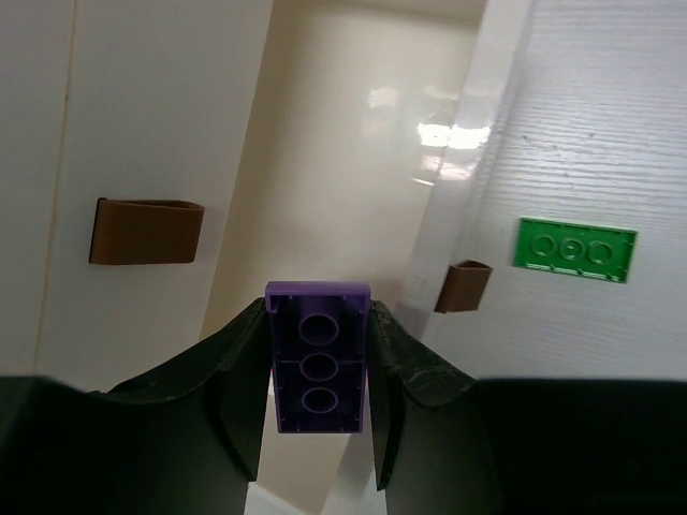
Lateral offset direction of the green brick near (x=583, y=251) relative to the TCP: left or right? Right, no doubt.
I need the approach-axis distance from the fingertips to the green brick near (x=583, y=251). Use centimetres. Approx. 8.8 centimetres.
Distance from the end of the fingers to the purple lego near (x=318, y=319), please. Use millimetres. Something like 14 millimetres.
